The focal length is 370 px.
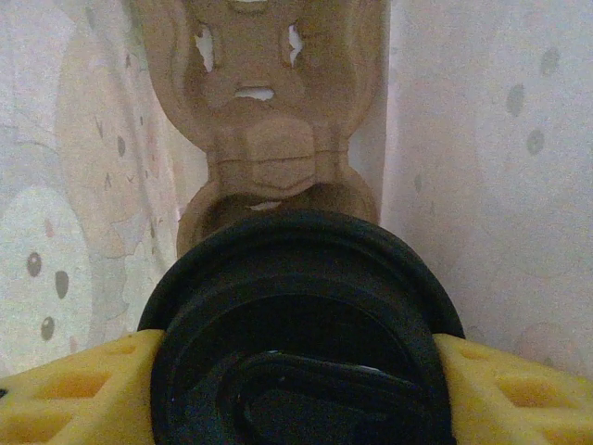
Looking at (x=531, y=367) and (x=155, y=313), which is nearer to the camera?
(x=531, y=367)

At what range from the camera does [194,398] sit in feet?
0.265

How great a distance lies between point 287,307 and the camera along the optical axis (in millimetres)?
78

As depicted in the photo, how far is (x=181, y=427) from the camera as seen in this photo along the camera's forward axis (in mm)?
82

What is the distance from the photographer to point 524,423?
0.186ft

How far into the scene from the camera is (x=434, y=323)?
0.314ft

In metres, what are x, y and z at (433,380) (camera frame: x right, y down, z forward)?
(0.030, 0.034, 0.078)

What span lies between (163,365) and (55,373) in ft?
0.067

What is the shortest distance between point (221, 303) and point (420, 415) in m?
0.049

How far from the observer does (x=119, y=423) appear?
68 millimetres

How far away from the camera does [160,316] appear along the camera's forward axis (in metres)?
0.094

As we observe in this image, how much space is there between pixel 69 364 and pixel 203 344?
2.7cm

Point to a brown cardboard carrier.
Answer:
(264,139)

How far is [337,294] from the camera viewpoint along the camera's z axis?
0.077 metres

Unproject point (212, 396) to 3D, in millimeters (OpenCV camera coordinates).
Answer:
(-18, 39, 81)

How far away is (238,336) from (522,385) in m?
0.058
